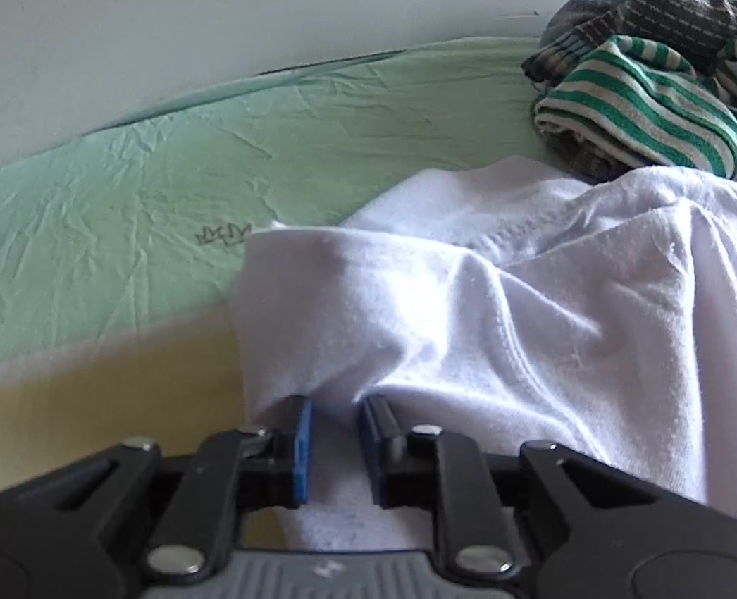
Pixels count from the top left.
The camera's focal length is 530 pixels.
Quick one: the white shirt at (599, 318) or the spot at pixel (27, 57), which is farther out from the camera?
the spot at pixel (27, 57)
Find which of the spot at pixel (599, 253) and the spot at pixel (708, 22) lies farther from the camera.
the spot at pixel (708, 22)
Checking: how far is the spot at pixel (306, 381) from my camera right now? Use inches.
6 in
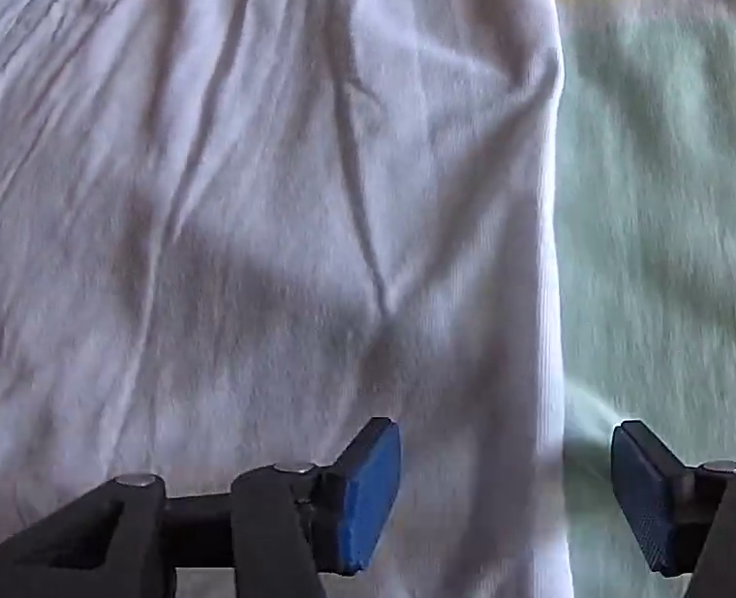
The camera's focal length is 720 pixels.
Quick one: the spot at pixel (442, 352) or the spot at pixel (9, 589), which is farther out from the camera?
the spot at pixel (442, 352)
Checking: how far is the spot at pixel (619, 80) from my camera right now? Use inches.
8 in
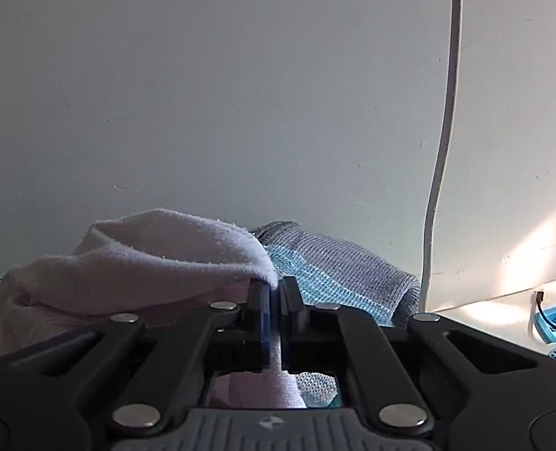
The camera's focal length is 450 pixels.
Quick one: the spot at pixel (398, 365) or the grey-teal knit at (336, 271), which is farther out from the camera?
the grey-teal knit at (336, 271)
Checking: how far is the spot at pixel (12, 179) from my camera right now? Use inches.
17 in
